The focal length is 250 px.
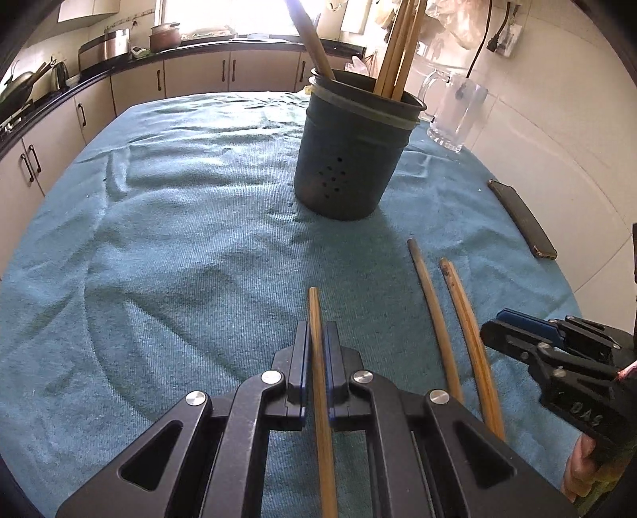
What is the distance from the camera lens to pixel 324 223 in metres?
0.183

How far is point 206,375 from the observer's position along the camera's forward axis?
105mm

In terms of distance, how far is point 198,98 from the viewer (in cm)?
32.7

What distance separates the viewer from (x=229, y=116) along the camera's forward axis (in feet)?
0.928

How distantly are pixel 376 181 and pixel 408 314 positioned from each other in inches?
3.73

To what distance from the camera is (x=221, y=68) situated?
0.891 metres

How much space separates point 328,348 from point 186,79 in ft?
4.791

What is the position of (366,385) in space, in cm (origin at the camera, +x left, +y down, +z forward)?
(-1.6, 3.9, 7.1)

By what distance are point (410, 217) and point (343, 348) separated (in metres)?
0.159

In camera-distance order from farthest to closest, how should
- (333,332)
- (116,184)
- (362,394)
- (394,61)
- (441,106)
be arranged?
(441,106) → (116,184) → (394,61) → (333,332) → (362,394)

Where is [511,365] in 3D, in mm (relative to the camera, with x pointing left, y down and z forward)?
(-154, 79, 136)

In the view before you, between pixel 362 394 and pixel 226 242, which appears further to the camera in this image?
pixel 226 242

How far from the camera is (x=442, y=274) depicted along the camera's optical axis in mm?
177

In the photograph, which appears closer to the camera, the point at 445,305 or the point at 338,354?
the point at 338,354

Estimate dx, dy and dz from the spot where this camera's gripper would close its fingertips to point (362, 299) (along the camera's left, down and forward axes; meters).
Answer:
(-0.029, -0.014, 0.019)

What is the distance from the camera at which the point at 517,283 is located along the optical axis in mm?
194

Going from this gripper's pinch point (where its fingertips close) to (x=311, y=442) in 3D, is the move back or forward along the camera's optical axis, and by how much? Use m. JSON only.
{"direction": "back", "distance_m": 0.035}

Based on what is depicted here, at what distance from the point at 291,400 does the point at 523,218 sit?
0.401 m

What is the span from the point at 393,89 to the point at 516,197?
13.16 inches

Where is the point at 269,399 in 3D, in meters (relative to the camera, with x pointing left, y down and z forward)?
(0.016, 0.044, 0.071)

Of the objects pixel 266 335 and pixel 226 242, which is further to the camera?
pixel 226 242

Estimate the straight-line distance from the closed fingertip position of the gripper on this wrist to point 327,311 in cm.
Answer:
1.4

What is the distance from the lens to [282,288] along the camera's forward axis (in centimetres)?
14.4

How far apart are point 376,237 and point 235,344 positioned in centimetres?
12.9

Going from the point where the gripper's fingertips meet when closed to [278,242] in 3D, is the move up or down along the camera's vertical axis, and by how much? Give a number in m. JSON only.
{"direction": "up", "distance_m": 0.050}

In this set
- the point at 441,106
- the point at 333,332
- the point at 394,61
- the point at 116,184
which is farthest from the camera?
the point at 441,106

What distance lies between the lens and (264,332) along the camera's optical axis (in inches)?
4.96
